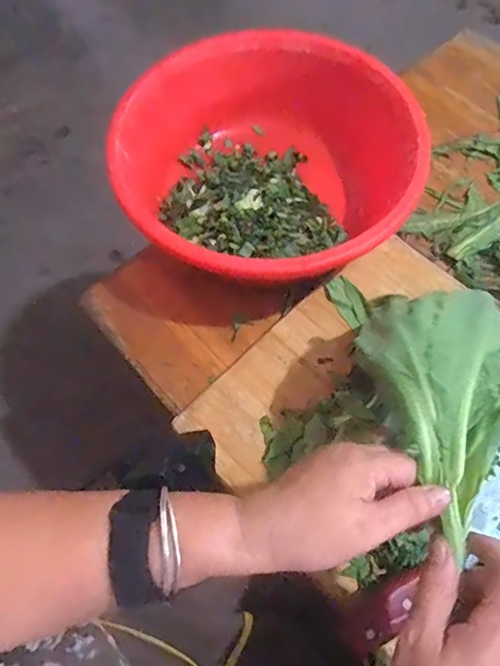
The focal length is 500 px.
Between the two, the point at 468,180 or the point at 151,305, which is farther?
the point at 468,180

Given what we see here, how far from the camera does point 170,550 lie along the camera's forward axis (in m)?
0.273

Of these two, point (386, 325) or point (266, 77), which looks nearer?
point (386, 325)

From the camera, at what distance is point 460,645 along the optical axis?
0.244m

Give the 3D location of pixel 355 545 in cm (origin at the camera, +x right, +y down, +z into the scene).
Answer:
(5.6, 11.3, 26.7)

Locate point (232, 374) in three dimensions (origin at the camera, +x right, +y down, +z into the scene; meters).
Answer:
(-0.016, 0.039, 0.468)

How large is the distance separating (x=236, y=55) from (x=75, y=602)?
0.523 meters

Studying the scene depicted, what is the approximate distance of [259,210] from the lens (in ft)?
1.605

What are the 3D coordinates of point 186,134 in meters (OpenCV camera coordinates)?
(-0.071, -0.223, 0.561)

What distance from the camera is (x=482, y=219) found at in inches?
21.11

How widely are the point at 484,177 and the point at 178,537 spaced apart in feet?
1.657

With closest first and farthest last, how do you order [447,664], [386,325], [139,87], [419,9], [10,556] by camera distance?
[447,664]
[10,556]
[386,325]
[139,87]
[419,9]

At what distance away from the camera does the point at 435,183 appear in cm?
56.5

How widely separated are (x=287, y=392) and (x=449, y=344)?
0.168m

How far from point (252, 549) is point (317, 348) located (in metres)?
0.236

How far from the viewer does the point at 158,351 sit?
497 mm

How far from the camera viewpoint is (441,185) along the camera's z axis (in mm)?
564

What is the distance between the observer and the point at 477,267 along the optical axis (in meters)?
0.514

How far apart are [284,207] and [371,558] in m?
0.331

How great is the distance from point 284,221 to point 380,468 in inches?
10.94

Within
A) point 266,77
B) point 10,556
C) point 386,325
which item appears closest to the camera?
point 10,556

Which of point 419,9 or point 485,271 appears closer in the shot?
point 485,271

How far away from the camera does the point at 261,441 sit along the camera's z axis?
443 millimetres
